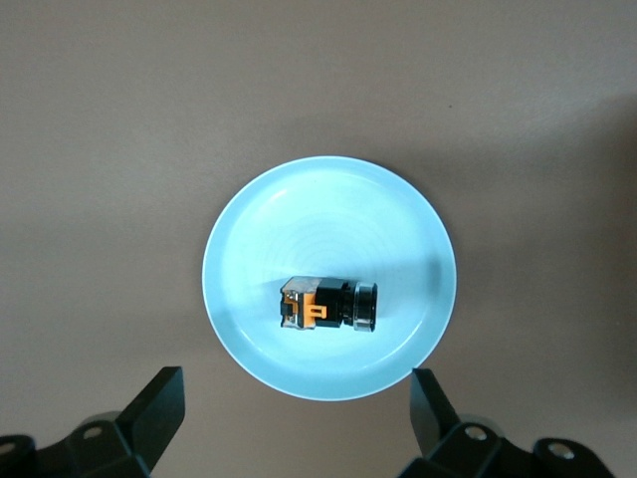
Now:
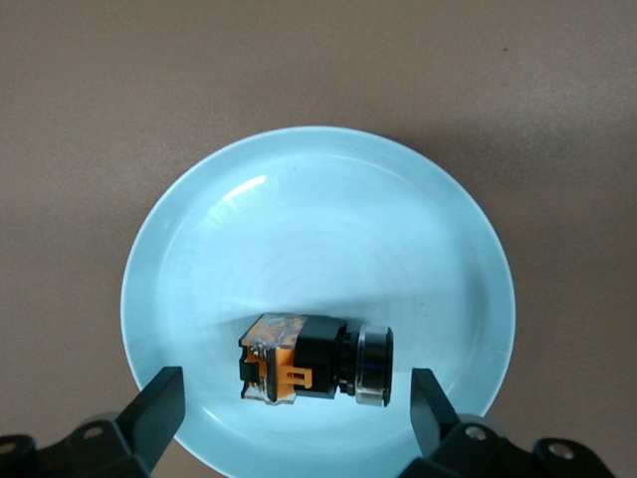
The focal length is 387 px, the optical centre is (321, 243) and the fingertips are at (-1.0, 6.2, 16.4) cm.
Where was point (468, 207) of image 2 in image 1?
[427, 209]
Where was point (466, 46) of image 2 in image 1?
[425, 104]
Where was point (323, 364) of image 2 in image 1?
[333, 303]
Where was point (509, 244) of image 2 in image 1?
[456, 233]
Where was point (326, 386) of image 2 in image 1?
[335, 317]
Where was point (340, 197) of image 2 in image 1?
[344, 200]
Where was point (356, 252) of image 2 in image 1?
[354, 235]
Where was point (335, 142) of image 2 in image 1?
[340, 165]
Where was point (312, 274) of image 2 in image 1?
[325, 250]
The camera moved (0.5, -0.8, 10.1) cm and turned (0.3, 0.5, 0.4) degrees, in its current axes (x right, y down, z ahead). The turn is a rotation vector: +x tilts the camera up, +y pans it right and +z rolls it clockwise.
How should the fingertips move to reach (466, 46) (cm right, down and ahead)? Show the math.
In image 1: (425, 104)
Lens distortion: small
With the camera's turn undone = (425, 104) rotated by (-0.3, -0.5, -0.4) degrees = (420, 106)
Shift in y = 106 - 46 = 60 px
Pixels from centre = 106 - 243 = -137 px
Depth = (focal length * move down - pixels from centre * move ahead) / shift = (387 * (-0.8) - (-137) * 10.1) / 60 = (-309.6 - (-1383.7)) / 60 = 1074.1 / 60 = 17.9 cm
Right of the camera = (x - centre x) * depth / focal length = (466 - 321) * 17.9 / 387 = 6.7 cm
Down from the camera = (y - centre y) * depth / focal length = (46 - 243) * 17.9 / 387 = -9.1 cm
Offset = (right, down, depth) - fingertips = (6.7, -9.1, 17.9) - (-1.0, 6.2, 16.4) = (7.7, -15.3, 1.5) cm
Would the fingertips close on that exact spot? no
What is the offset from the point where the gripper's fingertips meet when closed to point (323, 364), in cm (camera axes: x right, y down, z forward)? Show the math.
In image 1: (333, 303)
Lens distortion: small
With the camera's turn undone = (333, 303) rotated by (-0.3, -0.5, -0.4) degrees = (330, 305)
Shift in y = 305 - 364 = -59 px
Pixels from centre = 305 - 243 = 62 px
Depth = (focal length * move down - pixels from centre * move ahead) / shift = (387 * (-0.8) - 62 * 10.1) / (-59) = (-309.6 - 626.2) / (-59) = -935.8 / (-59) = 15.9 cm
Right of the camera = (x - centre x) * depth / focal length = (323 - 321) * 15.9 / 387 = 0.1 cm
Down from the camera = (y - centre y) * depth / focal length = (364 - 243) * 15.9 / 387 = 5.0 cm
Offset = (right, down, depth) - fingertips = (0.1, 5.0, 15.9) - (-1.0, 6.2, 16.4) = (1.1, -1.2, -0.5) cm
Would the fingertips close on that exact spot? maybe
